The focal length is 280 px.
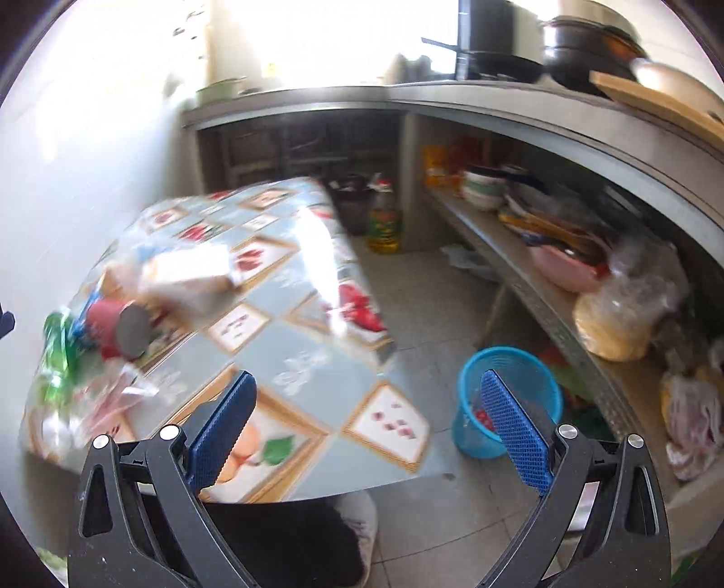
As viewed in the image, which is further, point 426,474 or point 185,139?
point 185,139

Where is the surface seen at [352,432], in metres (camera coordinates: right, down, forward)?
(-0.012, 0.097, 0.185)

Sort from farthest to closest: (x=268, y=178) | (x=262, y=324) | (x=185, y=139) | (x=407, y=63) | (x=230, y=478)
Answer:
(x=268, y=178)
(x=407, y=63)
(x=185, y=139)
(x=262, y=324)
(x=230, y=478)

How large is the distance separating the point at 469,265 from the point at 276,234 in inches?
36.04

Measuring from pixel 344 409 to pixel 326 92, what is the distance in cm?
122.2

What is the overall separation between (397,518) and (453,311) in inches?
28.24

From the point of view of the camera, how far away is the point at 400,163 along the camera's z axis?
1139 mm

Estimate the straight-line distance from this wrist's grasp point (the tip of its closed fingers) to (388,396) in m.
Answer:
0.10

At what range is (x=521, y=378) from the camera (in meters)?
0.58

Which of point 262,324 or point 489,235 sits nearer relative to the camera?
point 262,324

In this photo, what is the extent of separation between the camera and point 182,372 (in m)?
0.23

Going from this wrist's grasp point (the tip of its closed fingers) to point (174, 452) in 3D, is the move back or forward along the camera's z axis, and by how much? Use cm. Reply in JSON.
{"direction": "back", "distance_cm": 7.5}

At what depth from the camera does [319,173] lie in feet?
4.72

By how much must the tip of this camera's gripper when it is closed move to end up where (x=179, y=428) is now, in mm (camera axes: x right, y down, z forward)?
(-58, 2, -68)

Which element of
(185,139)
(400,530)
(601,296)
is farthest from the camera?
(185,139)

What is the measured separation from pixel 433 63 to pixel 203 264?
5.432 feet

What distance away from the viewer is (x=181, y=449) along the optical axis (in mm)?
57

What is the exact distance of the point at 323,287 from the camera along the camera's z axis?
0.32 metres

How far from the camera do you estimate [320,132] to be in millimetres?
1282

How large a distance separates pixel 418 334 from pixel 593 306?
575mm

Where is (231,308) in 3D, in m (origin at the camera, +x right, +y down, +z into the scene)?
(-0.162, 0.013, 0.300)

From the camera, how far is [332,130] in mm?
1284

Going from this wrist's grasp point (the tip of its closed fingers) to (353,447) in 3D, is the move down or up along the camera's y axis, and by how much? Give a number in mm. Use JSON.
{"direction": "down", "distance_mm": 68}

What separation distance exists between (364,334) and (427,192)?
2.864 ft

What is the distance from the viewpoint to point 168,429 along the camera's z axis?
61 millimetres

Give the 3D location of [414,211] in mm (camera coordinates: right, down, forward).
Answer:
(191, -371, 1138)

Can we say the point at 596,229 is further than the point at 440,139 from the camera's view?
No
